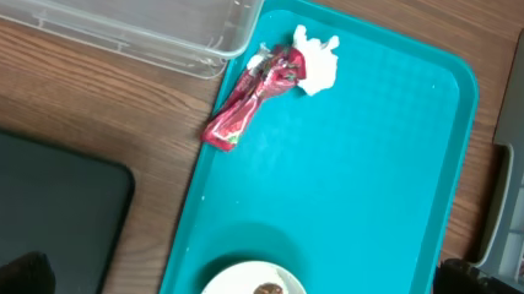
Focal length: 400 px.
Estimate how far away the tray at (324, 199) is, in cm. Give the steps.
Actual span: about 30.5 cm
Edges: (198, 162), (443, 231)
Span in pixels = sqrt((443 - 198)^2 + (231 - 162)^2) = 255 px
Distance from the camera = focal length * actual span / span in pixels = 400 * 30.5 / 255 = 47.8 cm
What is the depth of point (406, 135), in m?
0.486
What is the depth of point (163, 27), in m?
0.446
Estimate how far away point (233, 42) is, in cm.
43.2
